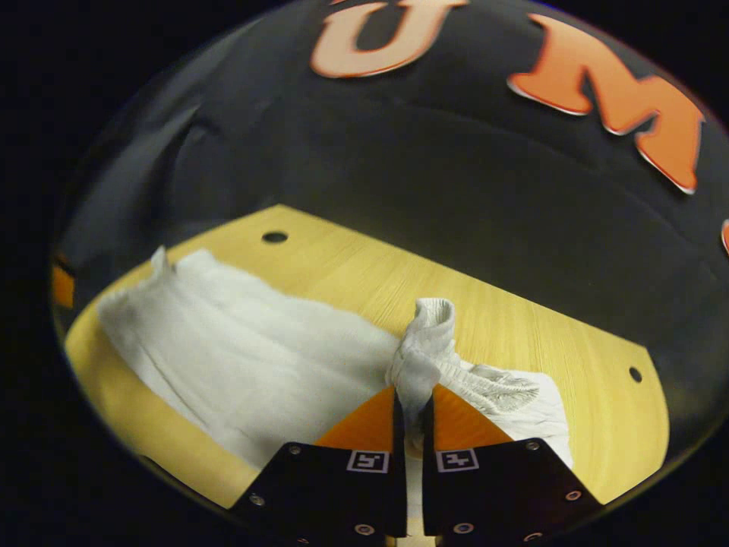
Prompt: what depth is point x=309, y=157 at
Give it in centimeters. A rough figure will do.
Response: 42

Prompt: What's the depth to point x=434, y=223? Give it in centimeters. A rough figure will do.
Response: 41

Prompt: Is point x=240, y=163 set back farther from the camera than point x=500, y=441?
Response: Yes.

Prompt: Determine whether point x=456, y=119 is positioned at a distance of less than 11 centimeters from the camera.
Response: No.

